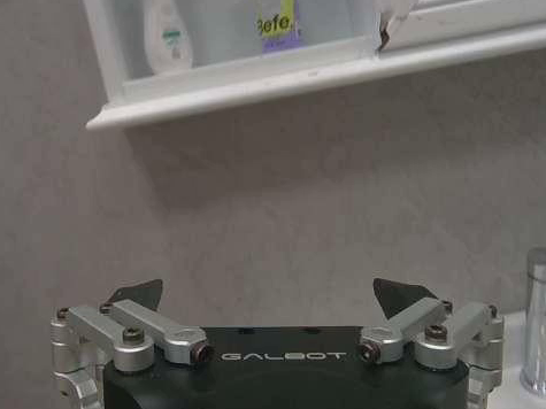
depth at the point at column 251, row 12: 522 millimetres
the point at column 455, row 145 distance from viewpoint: 588 millimetres
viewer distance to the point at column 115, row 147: 549 millimetres
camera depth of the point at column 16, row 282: 585 millimetres
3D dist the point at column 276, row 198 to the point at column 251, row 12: 230 millimetres
